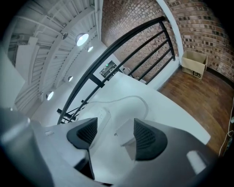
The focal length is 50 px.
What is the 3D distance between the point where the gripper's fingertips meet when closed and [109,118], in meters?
0.127

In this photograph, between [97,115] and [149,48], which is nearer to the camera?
[97,115]

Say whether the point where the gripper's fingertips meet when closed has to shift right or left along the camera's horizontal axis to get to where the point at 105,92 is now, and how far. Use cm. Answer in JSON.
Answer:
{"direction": "left", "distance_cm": 7.4}

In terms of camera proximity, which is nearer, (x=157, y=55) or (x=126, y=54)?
(x=157, y=55)

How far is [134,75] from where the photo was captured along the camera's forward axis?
408.4 cm

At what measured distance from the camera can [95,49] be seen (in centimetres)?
381.6

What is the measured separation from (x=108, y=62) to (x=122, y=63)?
15.069 feet

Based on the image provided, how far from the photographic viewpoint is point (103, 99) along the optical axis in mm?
359

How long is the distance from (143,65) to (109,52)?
2228mm

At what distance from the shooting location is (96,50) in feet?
12.672

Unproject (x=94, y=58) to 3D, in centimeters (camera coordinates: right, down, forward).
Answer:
(-192.7, -287.5, 415.1)

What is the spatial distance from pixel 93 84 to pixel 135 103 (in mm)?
4925

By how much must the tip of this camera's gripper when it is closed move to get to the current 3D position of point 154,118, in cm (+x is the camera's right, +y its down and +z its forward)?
(9.8, 1.2, 0.5)

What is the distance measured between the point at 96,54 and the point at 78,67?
1.941 m

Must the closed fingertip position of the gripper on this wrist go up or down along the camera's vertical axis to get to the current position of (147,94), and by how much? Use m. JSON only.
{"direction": "up", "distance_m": 0.043}

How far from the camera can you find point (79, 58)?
3.819 meters

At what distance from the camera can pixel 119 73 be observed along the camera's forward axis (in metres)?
0.440

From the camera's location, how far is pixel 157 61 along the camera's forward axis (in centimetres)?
68.1

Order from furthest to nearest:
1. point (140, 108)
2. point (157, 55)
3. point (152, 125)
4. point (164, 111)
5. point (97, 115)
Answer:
point (157, 55) > point (97, 115) > point (140, 108) > point (164, 111) > point (152, 125)

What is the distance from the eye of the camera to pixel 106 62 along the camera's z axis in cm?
455.1

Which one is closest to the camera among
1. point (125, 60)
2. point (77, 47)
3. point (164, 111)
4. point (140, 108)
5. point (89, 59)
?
point (164, 111)

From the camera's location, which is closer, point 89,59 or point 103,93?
point 103,93

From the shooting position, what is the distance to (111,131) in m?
0.174

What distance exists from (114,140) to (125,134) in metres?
0.045

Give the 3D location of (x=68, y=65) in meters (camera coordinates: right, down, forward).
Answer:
(-4.120, -2.255, 3.636)

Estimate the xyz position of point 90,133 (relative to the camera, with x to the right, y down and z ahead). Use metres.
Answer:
(-0.038, 0.060, 0.064)

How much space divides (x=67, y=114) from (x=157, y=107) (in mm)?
3398
